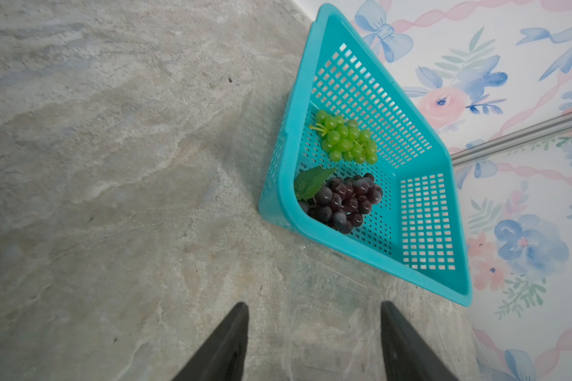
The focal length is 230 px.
Prompt: Measure how far the teal basket seen at column 410, row 240 is from the gripper's fingertips. In mm, please. Number only.
Response: 356

Prompt: depth of the leaf seen at column 308, row 182
In mm, please. Number only.
Response: 259

